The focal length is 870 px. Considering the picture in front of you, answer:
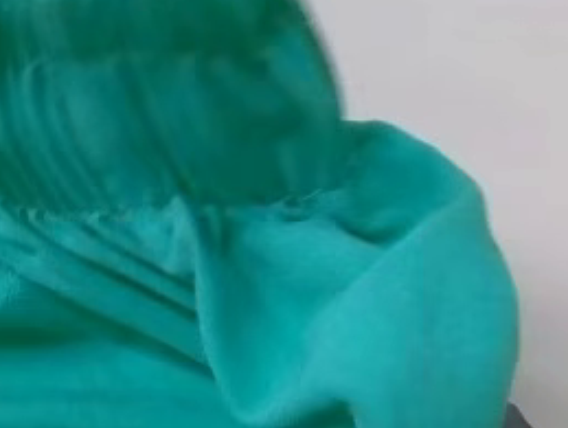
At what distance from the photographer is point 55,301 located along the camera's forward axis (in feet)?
0.33

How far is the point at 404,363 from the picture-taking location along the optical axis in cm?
6.7

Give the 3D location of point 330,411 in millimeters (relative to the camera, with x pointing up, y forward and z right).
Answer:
(-16, 69, 4)

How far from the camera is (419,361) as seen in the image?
0.222 feet

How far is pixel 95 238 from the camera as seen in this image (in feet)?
0.33

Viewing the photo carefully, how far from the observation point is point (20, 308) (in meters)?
0.10

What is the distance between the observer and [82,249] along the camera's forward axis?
0.10 meters

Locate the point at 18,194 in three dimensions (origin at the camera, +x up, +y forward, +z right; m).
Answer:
(0.002, 0.102, -0.030)

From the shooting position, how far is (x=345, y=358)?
2.72 inches

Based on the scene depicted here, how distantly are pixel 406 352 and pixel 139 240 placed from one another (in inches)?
1.60

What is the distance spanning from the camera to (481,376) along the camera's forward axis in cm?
6.8

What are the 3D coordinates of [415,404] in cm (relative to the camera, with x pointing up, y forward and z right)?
(-1.5, 6.6, 1.0)

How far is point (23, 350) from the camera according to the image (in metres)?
0.10
